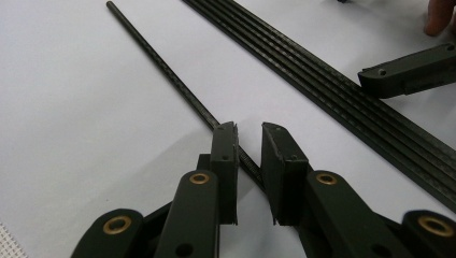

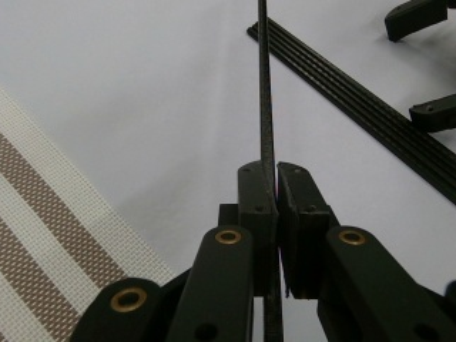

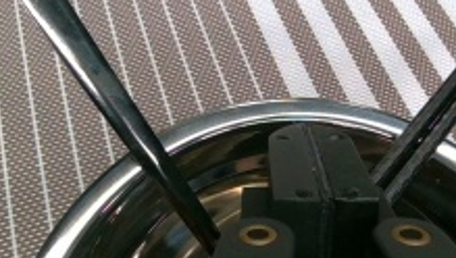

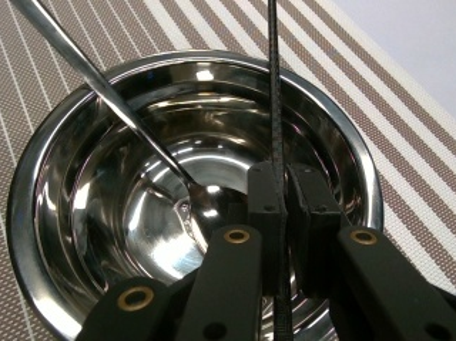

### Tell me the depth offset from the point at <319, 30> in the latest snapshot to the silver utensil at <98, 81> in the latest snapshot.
-11.1 centimeters

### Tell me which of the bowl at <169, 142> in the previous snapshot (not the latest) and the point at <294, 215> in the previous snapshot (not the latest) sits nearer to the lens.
the point at <294, 215> in the previous snapshot (not the latest)

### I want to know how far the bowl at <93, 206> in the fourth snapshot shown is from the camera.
14.1 centimeters

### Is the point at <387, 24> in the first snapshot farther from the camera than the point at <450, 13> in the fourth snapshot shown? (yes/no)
no

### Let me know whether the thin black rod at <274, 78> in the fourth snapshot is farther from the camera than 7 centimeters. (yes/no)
yes

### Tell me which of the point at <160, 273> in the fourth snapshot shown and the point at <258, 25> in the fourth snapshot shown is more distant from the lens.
the point at <258, 25> in the fourth snapshot shown

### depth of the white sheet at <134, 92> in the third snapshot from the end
18.0 centimeters

